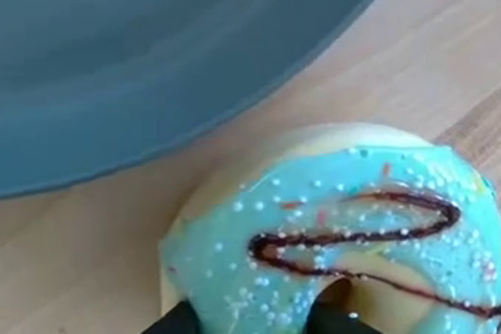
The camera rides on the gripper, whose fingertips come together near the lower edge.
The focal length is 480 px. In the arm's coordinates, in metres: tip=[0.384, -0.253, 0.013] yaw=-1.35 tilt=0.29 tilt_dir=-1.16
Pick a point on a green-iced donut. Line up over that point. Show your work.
Green-iced donut: at (365, 249)
Spot straight below the gripper: (237, 323)
Gap right in the picture ≈ 0.013 m
Gap up in the picture ≈ 0.024 m
Picture right, in the arm's axes = (cos(yaw), sin(yaw)) = (cos(-1.35), sin(-1.35)) = (0.219, -0.976)
Picture up, in the arm's axes = (-sin(yaw), cos(yaw)) = (0.976, 0.219)
Move = gap right × picture right + gap up × picture up = 0.013 × (0.219, -0.976) + 0.024 × (0.976, 0.219) = (0.026, -0.007) m
Target = tip + move = (0.384, -0.253) + (0.026, -0.007) = (0.410, -0.260) m
Distance to move = √(0.026² + (-0.007)²) = 0.027 m
Lined up before the move (within 0.02 m)? 0.027 ≥ 0.02, so no
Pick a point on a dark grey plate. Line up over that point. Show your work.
Dark grey plate: at (12, 70)
Spot straight below the gripper: (237, 323)
Gap right in the picture ≈ -0.043 m
Gap up in the picture ≈ 0.054 m
Picture right, in the arm's axes = (cos(yaw), sin(yaw)) = (cos(-1.35), sin(-1.35)) = (0.219, -0.976)
Picture up, in the arm's axes = (-sin(yaw), cos(yaw)) = (0.976, 0.219)
Move = gap right × picture right + gap up × picture up = -0.043 × (0.219, -0.976) + 0.054 × (0.976, 0.219) = (0.043, 0.054) m
Target = tip + move = (0.384, -0.253) + (0.043, 0.054) = (0.427, -0.199) m
Distance to move = √(0.043² + 0.054²) = 0.069 m
Lined up before the move (within 0.02 m)? 0.069 ≥ 0.02, so no
